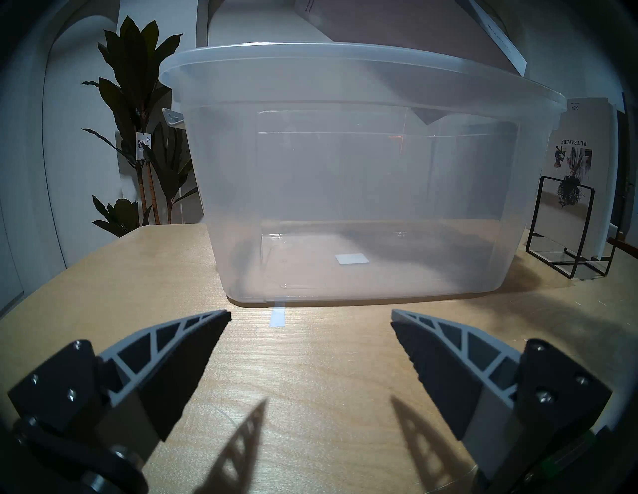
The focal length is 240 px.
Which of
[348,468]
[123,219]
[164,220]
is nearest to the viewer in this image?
[348,468]

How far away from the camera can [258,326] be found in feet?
0.734

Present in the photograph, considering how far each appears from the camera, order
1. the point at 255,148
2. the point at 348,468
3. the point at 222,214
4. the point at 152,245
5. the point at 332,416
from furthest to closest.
1. the point at 152,245
2. the point at 222,214
3. the point at 255,148
4. the point at 332,416
5. the point at 348,468

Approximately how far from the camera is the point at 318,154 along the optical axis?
0.190 m

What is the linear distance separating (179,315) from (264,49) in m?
0.247

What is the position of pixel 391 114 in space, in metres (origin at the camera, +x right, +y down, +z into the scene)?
(0.061, -0.102, 0.179)

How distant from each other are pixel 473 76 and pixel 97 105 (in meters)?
1.909

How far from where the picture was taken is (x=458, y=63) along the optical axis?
0.513ft

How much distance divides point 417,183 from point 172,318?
0.267 meters

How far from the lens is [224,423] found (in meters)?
0.135

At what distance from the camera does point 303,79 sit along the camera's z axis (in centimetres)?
16.2

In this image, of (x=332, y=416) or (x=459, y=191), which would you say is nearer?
(x=332, y=416)

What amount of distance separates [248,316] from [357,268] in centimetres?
12.0

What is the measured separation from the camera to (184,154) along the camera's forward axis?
3.762ft

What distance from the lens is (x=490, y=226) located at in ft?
0.754

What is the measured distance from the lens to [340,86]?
0.166 meters

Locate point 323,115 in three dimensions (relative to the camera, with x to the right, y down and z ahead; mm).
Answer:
(8, -98, 177)

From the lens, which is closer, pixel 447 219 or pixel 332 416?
pixel 332 416

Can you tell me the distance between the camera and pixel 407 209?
0.710ft

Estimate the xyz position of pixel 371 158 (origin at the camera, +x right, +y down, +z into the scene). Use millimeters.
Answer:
(47, -71, 194)

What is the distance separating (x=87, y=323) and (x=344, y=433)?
26.6cm

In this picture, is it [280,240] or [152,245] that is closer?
[280,240]

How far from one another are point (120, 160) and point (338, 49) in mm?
1520
